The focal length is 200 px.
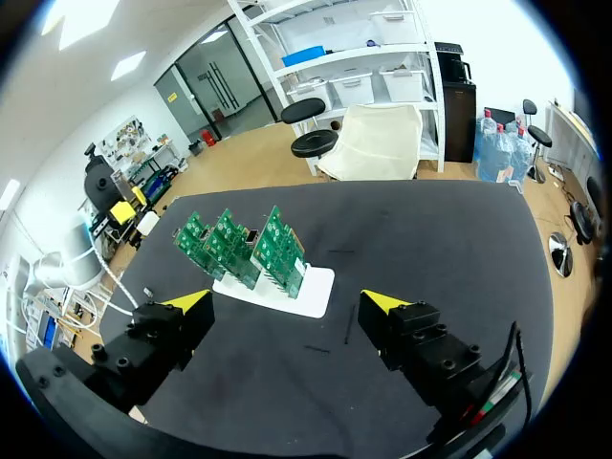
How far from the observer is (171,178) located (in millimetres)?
3591

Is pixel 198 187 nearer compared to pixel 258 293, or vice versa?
pixel 258 293

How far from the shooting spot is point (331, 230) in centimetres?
35.8

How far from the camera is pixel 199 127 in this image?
3.75m

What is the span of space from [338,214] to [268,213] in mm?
168

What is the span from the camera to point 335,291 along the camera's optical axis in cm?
27.8

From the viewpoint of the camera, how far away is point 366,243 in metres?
0.31

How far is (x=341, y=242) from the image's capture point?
332 mm

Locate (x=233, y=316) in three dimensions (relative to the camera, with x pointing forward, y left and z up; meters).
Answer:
(0.310, 0.103, -0.161)

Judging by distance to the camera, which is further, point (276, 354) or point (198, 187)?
point (198, 187)

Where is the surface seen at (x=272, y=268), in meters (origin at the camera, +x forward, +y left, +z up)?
(0.211, 0.023, -0.048)

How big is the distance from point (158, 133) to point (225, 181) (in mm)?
2661

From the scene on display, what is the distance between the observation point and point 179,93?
3077 mm

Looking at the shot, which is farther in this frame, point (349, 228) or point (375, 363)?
point (349, 228)

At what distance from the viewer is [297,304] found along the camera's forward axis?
27.9cm

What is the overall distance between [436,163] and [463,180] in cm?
127.2

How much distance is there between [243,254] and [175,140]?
4.80m
